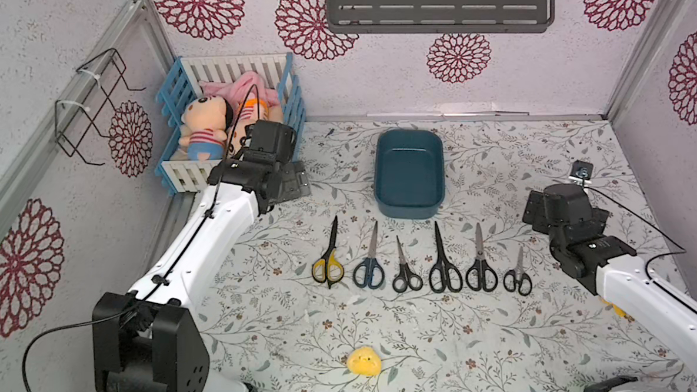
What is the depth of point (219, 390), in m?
0.582
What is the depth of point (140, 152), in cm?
101.5
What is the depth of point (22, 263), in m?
0.685
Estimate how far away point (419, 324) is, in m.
0.875
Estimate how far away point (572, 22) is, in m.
1.086
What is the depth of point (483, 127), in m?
1.233
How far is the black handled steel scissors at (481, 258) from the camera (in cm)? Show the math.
Endpoints: (481, 228), (481, 288)
Real span ≈ 13.8 cm
Span in pixels = 288 − 228 = 60 px
Focal length ≈ 440 px
Depth = focal length × real span ÷ span in pixels = 440 × 13.8 ÷ 60 = 101.2 cm
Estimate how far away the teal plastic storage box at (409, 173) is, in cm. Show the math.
Endpoints: (374, 173), (444, 173)
Real span ≈ 17.6 cm
Span in pixels = 444 − 374 = 70 px
Depth = focal length × real span ÷ span in pixels = 440 × 17.6 ÷ 70 = 110.6 cm
